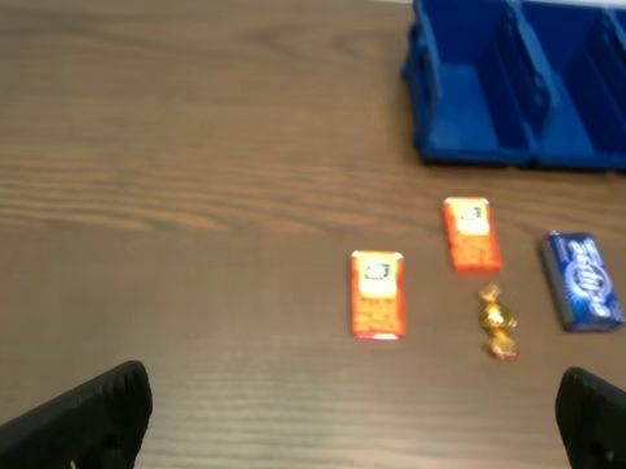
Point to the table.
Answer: (132, 196)
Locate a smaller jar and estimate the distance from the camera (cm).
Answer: There isn't a smaller jar in this view.
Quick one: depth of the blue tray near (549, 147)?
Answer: About 36.2 cm
